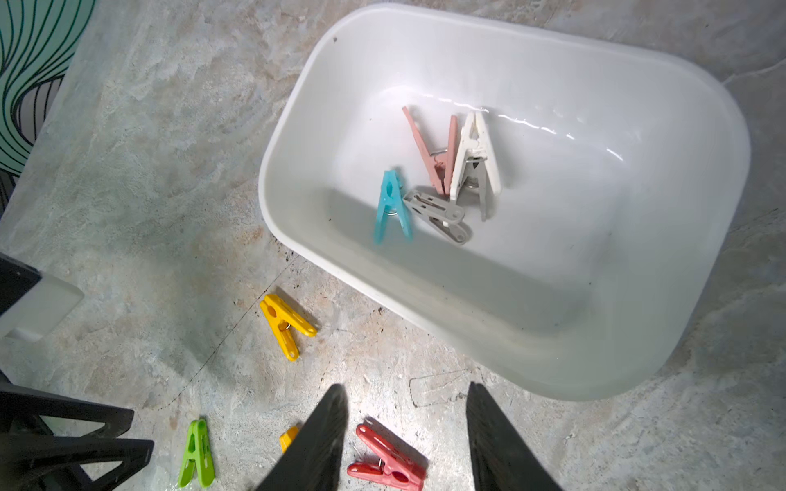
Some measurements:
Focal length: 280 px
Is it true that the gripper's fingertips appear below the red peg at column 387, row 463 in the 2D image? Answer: No.
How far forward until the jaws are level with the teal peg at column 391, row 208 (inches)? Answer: Around 6in forward.
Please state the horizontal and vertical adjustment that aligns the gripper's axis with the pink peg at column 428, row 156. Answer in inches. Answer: Shift 1in right and 2in up.
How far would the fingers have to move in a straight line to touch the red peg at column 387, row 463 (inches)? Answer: About 5in straight-line.
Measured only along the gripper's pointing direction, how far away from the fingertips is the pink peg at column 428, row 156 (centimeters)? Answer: Close to 16cm.
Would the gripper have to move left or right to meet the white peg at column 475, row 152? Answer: Right, I think.
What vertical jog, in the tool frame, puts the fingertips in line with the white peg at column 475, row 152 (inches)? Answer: You'd move 2in up.
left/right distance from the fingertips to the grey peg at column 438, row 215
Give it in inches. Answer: Roughly 1in right.
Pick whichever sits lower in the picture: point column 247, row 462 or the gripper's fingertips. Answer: In the picture, point column 247, row 462 appears lower than the gripper's fingertips.
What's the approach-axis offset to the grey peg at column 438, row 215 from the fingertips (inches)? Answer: 5in more.
